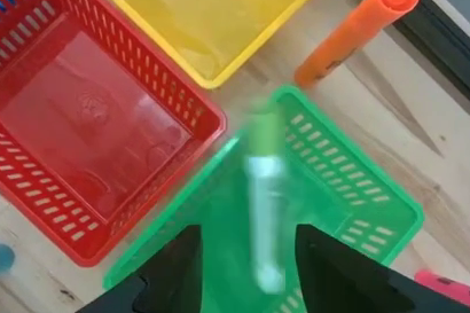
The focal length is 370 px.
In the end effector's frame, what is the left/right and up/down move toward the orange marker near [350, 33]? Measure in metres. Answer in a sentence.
To center the orange marker near [350, 33] on the tool axis, the gripper moves 0.057 metres right and 0.056 metres up.
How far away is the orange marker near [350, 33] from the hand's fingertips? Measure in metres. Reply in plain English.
Straight-line range from the fingertips to the orange marker near [350, 33]: 0.128 metres.
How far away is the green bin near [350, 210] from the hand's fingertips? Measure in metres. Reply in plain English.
Straight-line range from the fingertips to the green bin near [350, 210]: 0.175 metres.
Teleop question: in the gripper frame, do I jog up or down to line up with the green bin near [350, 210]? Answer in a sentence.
In the gripper's own frame, the vertical direction toward the green bin near [350, 210] is down.
